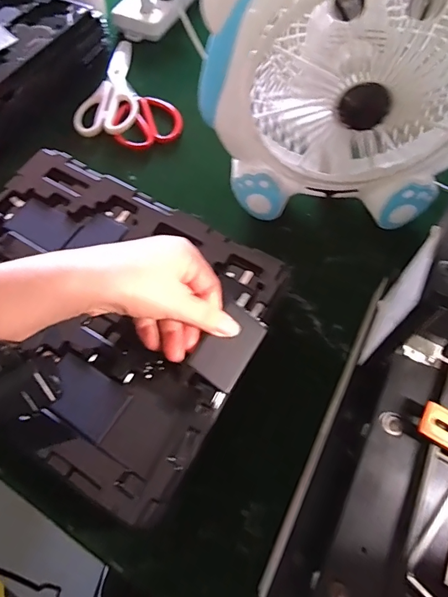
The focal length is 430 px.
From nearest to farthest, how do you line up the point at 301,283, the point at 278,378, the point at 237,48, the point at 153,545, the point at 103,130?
the point at 237,48 → the point at 153,545 → the point at 278,378 → the point at 301,283 → the point at 103,130

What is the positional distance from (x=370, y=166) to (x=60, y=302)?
0.32 metres

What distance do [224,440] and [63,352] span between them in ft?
0.48

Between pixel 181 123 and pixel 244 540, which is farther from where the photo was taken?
pixel 181 123

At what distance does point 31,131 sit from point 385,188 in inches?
15.80

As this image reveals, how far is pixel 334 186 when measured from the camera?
417 millimetres

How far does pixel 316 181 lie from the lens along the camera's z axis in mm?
413

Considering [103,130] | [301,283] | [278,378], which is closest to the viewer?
[278,378]

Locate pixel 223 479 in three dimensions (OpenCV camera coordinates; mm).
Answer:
(-2, 135, 354)

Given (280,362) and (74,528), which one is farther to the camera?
(280,362)

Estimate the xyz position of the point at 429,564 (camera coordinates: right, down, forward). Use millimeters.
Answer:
(102, 130, 242)

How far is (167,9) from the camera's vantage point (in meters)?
0.56

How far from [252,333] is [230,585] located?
0.17m

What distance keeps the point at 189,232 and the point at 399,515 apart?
247 millimetres

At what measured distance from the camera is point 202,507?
1.135 ft

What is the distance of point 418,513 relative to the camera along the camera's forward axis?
25.0 centimetres

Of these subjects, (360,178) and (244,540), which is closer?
(244,540)

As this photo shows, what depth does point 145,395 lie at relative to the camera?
0.33 meters

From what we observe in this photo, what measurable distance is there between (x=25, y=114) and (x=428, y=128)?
43.3cm

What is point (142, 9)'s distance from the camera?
0.56m

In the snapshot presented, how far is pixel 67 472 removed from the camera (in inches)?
11.77

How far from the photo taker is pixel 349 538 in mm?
248

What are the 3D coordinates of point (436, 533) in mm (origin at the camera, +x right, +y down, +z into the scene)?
(108, 117, 247)
